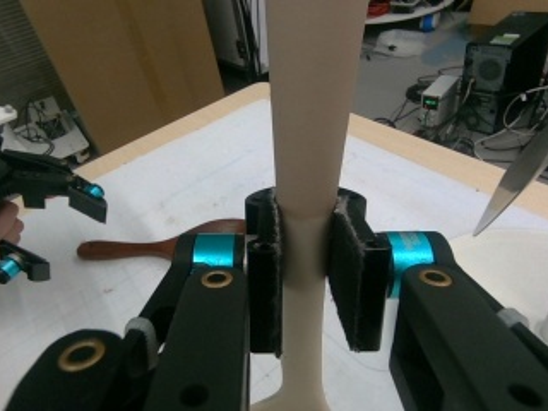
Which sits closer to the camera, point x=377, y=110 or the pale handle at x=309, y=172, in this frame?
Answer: The pale handle at x=309, y=172
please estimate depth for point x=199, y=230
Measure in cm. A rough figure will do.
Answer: 40 cm
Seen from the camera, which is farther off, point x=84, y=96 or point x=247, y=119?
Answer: Point x=84, y=96
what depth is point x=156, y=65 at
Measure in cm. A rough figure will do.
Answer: 177 cm
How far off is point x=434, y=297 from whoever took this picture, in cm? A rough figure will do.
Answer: 6 cm
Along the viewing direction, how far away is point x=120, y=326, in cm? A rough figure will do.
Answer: 34 cm
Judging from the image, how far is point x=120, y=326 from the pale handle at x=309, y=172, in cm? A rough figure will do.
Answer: 32 cm
